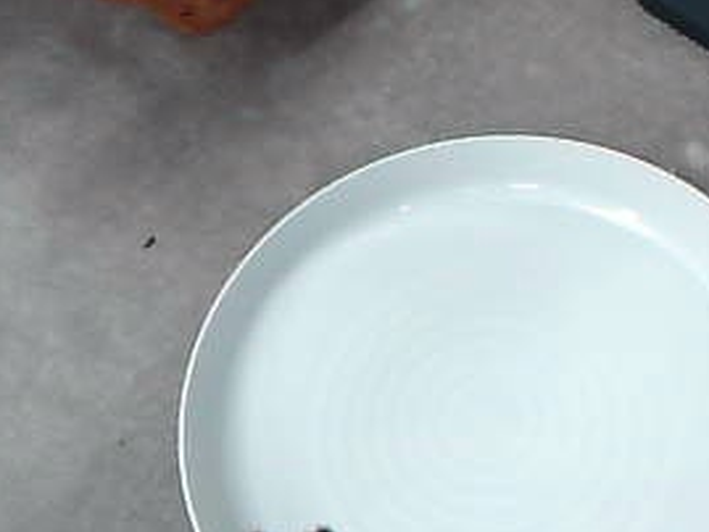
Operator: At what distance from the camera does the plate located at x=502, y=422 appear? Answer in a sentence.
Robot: The plate located at x=502, y=422 sits about 35.8 cm away.
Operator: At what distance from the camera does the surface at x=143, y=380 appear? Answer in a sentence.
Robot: The surface at x=143, y=380 sits about 39.4 cm away.
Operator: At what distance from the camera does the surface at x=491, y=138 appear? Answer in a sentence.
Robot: The surface at x=491, y=138 sits about 39.0 cm away.
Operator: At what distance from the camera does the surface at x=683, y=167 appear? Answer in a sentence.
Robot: The surface at x=683, y=167 sits about 39.1 cm away.
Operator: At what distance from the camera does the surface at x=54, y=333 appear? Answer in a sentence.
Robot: The surface at x=54, y=333 sits about 41.1 cm away.
